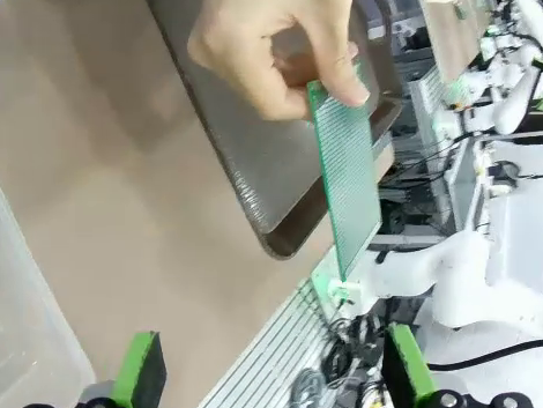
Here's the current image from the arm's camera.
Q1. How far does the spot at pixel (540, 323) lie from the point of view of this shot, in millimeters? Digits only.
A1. 816

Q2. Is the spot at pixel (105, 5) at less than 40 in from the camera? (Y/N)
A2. Y

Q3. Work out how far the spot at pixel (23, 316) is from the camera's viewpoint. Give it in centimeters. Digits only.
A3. 37.6

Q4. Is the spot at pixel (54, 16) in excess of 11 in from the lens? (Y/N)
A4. Y

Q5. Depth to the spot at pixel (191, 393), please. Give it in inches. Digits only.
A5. 21.6

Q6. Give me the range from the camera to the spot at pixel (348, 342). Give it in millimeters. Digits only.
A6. 1116

